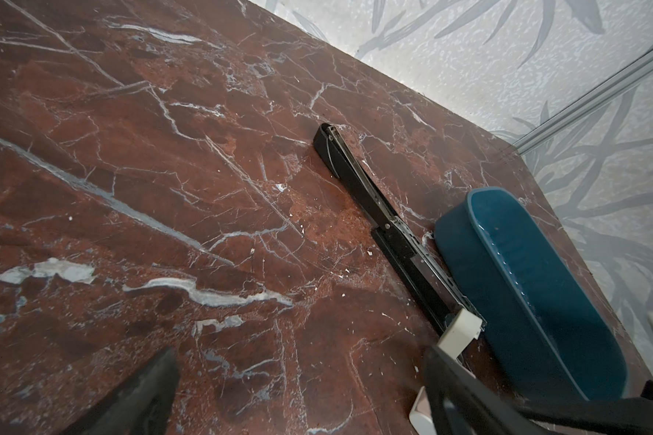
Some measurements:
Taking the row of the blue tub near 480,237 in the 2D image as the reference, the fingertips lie below it.
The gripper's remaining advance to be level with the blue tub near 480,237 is 0.176 m.
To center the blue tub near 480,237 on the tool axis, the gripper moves 0.207 m to the right and 0.054 m down.
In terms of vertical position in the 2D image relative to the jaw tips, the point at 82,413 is further down.
